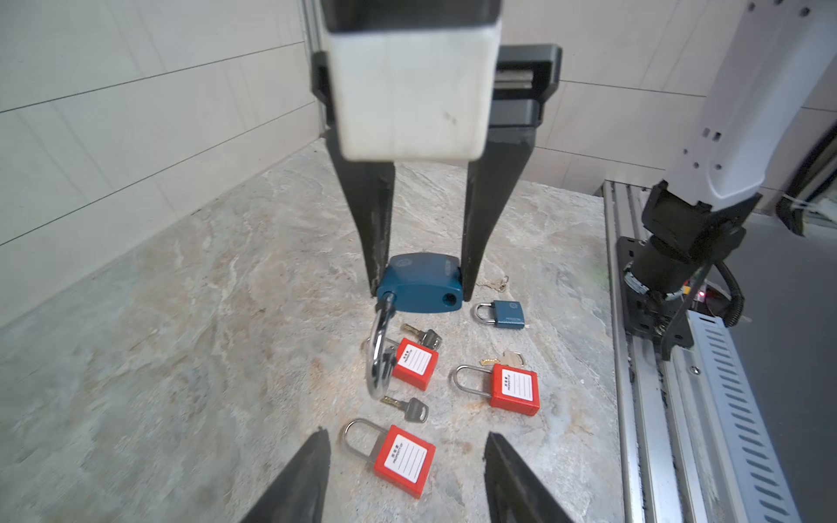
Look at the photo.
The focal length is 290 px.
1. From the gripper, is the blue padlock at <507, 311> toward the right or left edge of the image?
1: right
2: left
1
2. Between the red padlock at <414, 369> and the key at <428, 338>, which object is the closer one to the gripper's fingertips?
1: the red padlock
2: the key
1
